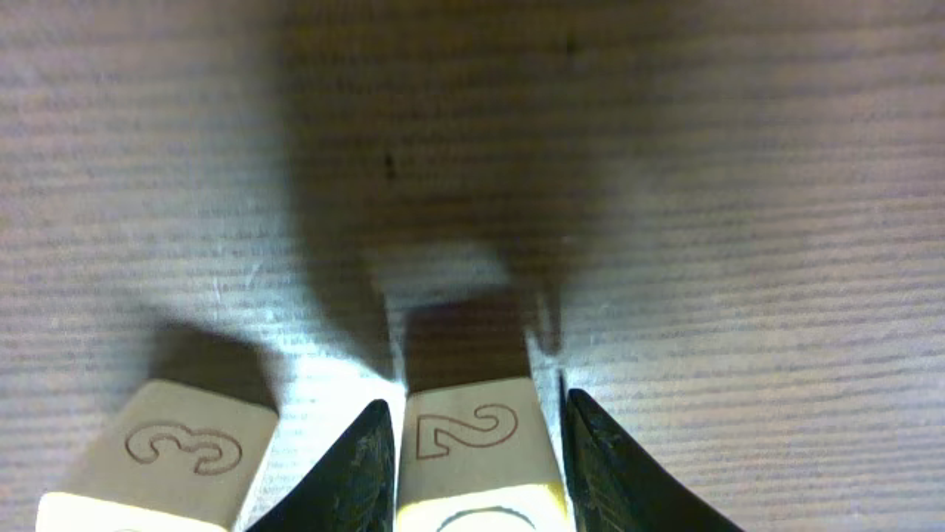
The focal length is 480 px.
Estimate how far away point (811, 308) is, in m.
0.106
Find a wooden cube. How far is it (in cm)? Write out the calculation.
Position in the image: (480, 475)
Endpoints: (402, 455), (554, 455)
Apparent size = 554 - 402 = 152 px
Actual size ≈ 2.8 cm
Depth = focal length × actual size / apparent size = 480 × 2.8 / 152 = 8.8 cm
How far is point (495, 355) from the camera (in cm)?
10.6
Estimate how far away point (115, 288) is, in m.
0.095
